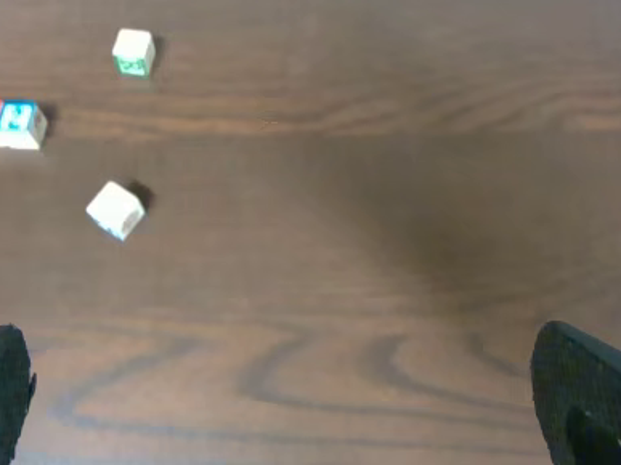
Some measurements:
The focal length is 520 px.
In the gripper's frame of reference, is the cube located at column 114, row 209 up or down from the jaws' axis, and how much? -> 125 mm down
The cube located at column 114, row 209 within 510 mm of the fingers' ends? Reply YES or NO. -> YES
